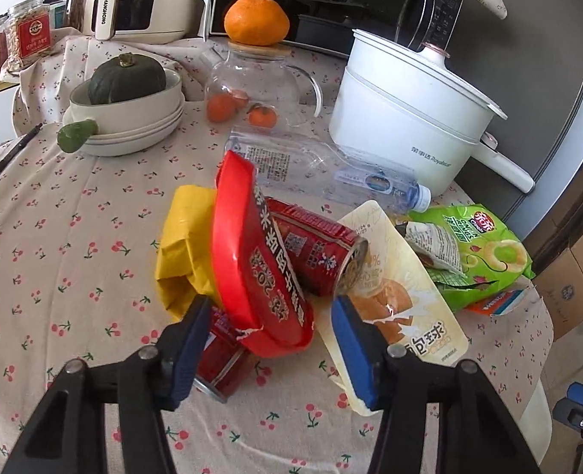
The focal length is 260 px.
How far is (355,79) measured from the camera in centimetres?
28.4

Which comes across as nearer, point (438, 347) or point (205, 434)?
point (205, 434)

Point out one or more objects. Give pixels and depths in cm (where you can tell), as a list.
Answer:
- yellow bag (186,244)
- cream pouch (402,299): 17.5 cm
- red lid (257,261): 10.9 cm
- desk (47,244): 16.3 cm

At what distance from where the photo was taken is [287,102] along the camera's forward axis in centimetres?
33.9

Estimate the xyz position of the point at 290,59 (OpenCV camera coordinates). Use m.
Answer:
(0.005, -0.315, 0.392)

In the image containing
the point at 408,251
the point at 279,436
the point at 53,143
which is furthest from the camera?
the point at 53,143

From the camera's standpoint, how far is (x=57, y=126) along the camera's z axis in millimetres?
261

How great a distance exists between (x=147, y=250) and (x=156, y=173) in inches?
4.16

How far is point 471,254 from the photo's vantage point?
244mm

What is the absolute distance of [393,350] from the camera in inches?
3.04

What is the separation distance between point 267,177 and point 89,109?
0.21m

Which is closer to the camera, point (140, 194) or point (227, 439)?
point (227, 439)

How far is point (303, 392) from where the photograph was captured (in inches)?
6.27

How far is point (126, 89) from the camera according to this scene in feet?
0.71

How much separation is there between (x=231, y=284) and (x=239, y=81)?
296 millimetres

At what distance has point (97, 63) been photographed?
279mm

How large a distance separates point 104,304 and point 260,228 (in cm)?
14.2

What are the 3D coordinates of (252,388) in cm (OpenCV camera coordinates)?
(-2.4, 10.1, 15.3)
